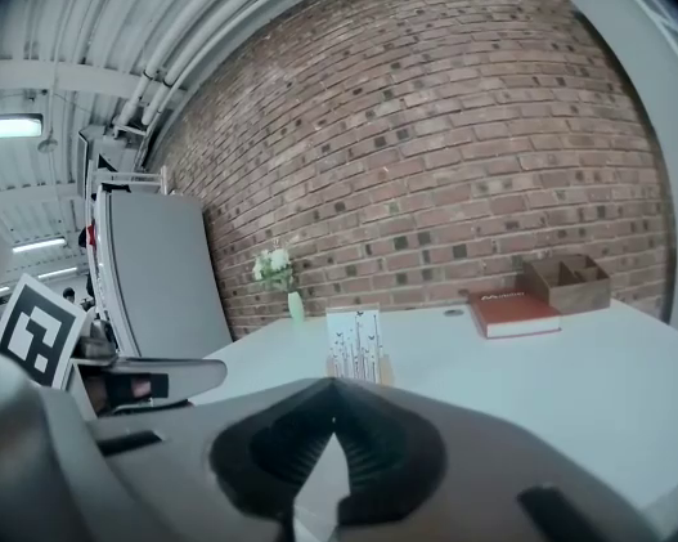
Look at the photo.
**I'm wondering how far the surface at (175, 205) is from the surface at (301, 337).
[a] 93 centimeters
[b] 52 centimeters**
[a] 93 centimeters

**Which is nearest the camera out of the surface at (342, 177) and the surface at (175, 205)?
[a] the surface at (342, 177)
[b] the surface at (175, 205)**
[a] the surface at (342, 177)

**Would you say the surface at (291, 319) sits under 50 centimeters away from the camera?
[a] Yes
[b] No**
[b] No

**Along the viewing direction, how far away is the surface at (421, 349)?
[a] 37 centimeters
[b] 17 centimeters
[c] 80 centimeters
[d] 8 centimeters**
[a] 37 centimeters

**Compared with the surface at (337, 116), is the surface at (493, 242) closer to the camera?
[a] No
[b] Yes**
[b] Yes

